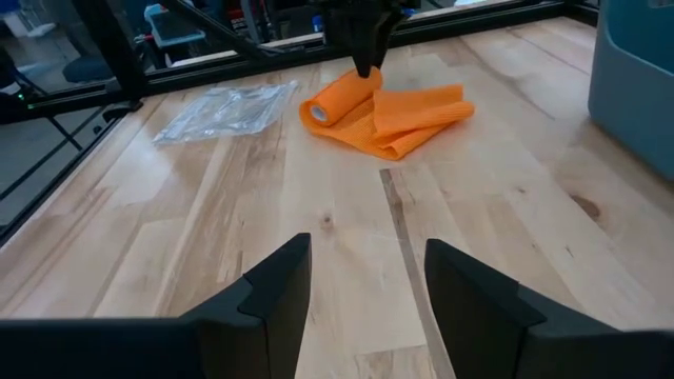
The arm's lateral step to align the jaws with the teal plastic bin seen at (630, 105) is 209 mm right.
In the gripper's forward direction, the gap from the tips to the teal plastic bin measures 166 mm.
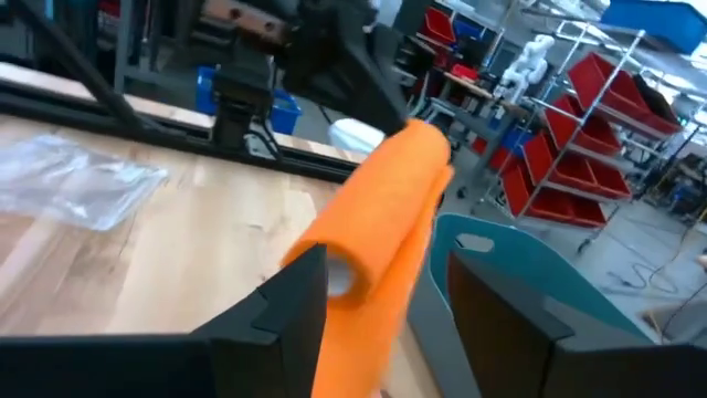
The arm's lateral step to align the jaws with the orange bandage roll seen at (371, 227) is 5 mm left.
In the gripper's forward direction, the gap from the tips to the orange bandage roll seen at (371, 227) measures 20 mm.
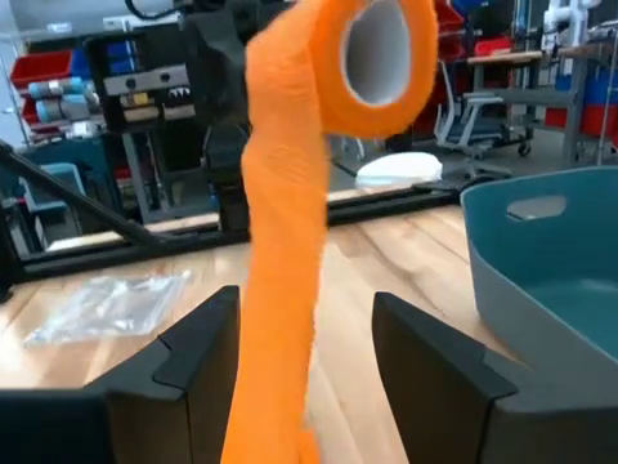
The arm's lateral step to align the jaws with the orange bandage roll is 6 mm right.
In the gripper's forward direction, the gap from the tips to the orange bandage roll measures 7 mm.
